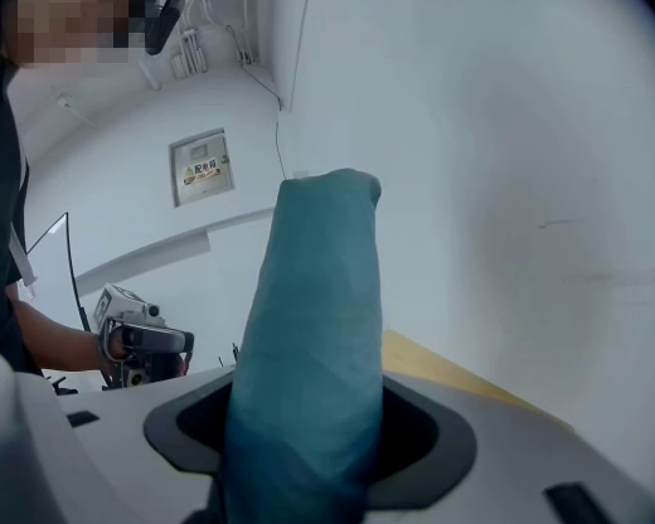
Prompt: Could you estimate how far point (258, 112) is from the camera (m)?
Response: Close to 1.242 meters.

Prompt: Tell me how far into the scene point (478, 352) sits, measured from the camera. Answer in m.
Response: That's 0.324 meters.

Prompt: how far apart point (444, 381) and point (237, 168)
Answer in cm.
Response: About 155.8 centimeters.

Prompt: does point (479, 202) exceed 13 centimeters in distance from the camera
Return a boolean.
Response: True

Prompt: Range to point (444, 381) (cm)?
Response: Its depth is about 34.5 centimeters.

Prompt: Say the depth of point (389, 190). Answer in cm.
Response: Depth: 51.2 centimeters.

